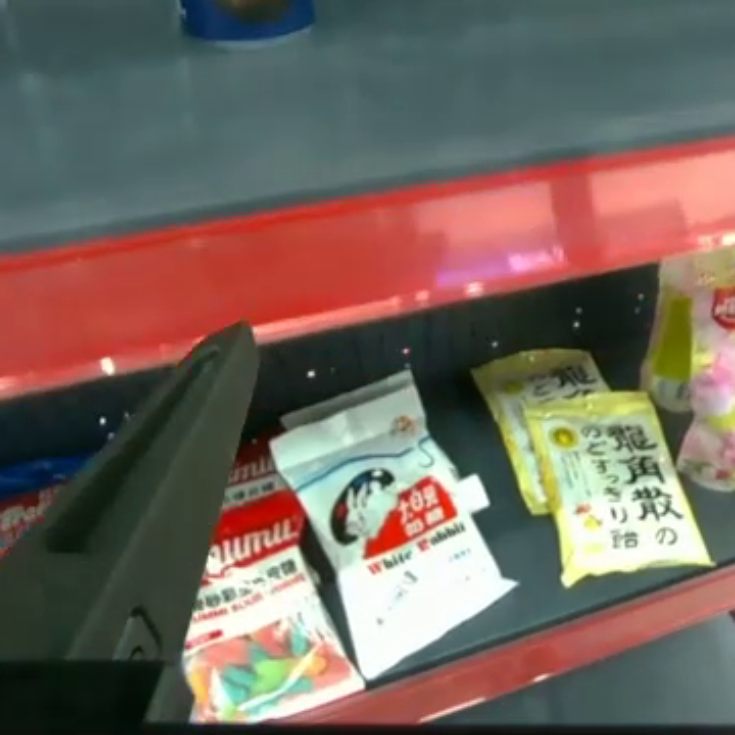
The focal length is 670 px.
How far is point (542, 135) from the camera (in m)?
0.233
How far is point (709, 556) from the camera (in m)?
0.576
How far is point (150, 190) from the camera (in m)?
0.211
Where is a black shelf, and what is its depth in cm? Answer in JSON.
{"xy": [429, 235], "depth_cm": 22.1}
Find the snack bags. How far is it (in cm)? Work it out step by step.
Location: (613, 491)
Edges: (548, 500), (674, 471)
Size in the image = √((674 - 548)² + (500 - 471)²) = 129 px
Real size ≈ 12.4 cm
Depth = focal length × real size / size in the image = 670 × 12.4 / 129 = 64.4 cm
